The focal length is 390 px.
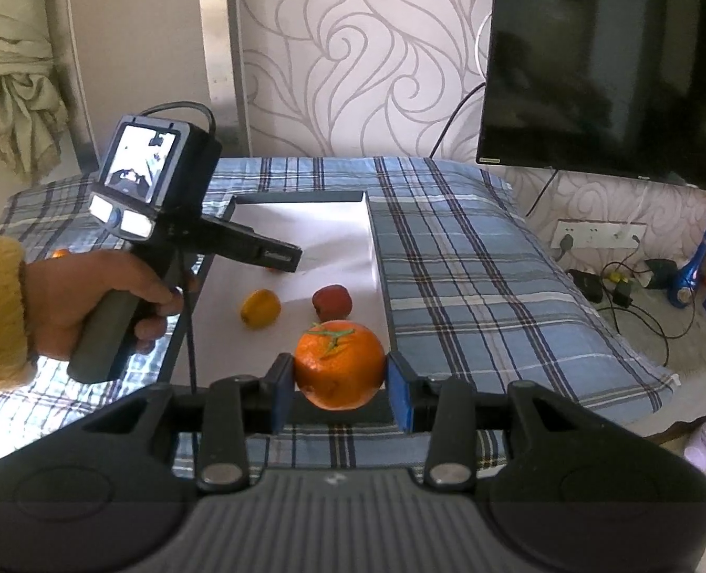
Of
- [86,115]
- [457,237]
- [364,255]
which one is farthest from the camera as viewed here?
[86,115]

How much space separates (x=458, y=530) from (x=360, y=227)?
44.8 centimetres

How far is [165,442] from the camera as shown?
0.069 m

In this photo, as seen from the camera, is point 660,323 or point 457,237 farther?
point 660,323

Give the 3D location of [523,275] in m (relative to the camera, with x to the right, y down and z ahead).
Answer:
(0.200, -0.011, 0.427)

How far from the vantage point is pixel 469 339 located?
34.4 centimetres

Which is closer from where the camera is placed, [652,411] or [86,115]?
[652,411]

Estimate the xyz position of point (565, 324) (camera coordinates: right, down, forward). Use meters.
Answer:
(0.216, 0.040, 0.354)

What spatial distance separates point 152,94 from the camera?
2.012 feet

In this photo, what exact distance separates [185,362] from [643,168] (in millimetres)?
997

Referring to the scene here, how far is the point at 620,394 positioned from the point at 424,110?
2.097 ft

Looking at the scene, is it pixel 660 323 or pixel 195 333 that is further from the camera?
pixel 660 323

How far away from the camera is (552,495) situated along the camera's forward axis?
1.91 inches

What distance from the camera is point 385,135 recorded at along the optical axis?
757mm

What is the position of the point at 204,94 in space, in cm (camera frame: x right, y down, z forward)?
(-27.5, -35.8, 62.7)

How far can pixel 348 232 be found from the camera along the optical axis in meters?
0.477

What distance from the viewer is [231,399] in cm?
8.3

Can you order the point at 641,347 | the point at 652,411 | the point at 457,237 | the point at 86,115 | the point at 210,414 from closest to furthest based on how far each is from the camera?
the point at 210,414 < the point at 652,411 < the point at 457,237 < the point at 86,115 < the point at 641,347

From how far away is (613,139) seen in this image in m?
0.671

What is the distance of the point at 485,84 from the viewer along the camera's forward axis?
0.613m

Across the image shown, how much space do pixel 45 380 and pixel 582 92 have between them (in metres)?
0.947

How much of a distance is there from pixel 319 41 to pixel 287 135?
0.208m

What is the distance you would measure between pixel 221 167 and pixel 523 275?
19.26 inches
